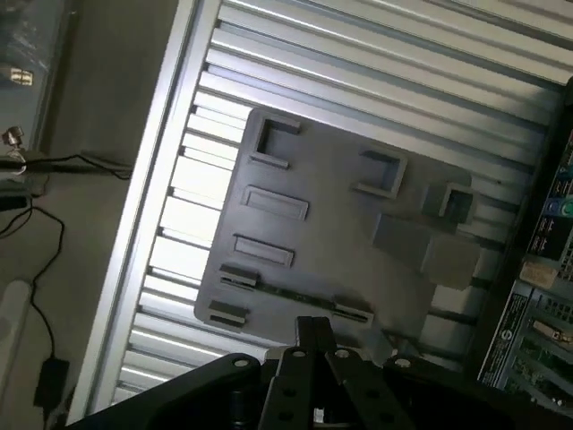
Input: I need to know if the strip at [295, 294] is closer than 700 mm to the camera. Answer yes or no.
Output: yes
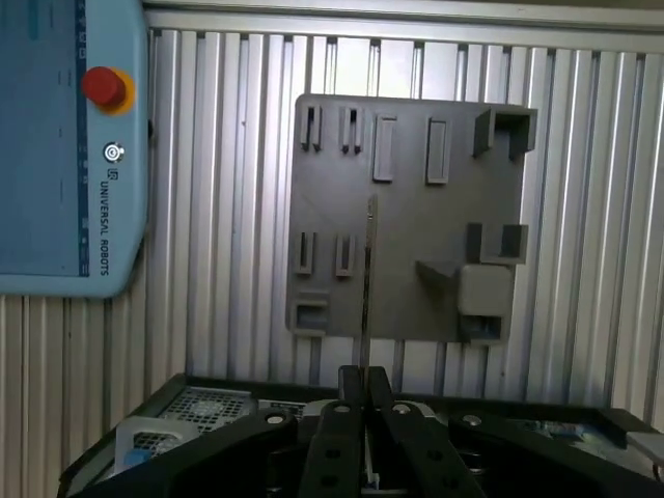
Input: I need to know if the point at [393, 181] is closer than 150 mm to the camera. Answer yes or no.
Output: no
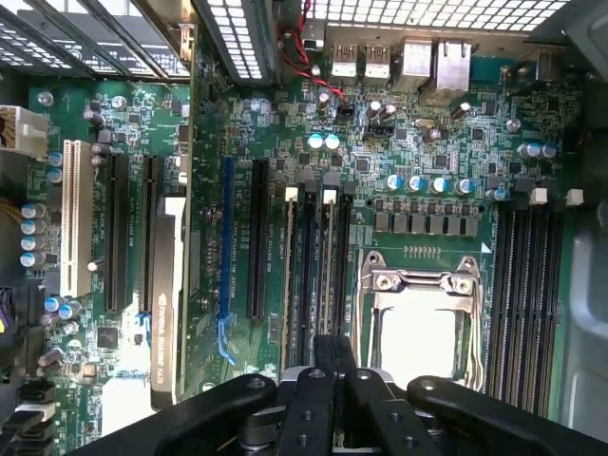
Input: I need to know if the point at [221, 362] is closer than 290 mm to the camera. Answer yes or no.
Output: yes
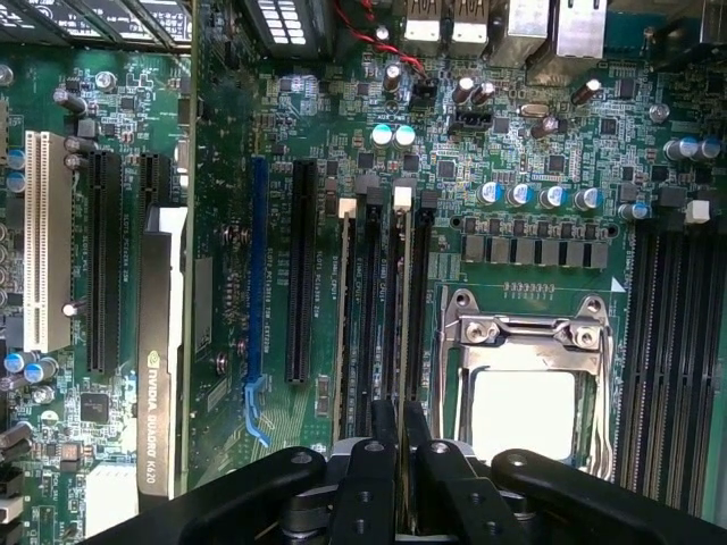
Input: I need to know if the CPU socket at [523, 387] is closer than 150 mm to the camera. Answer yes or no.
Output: no
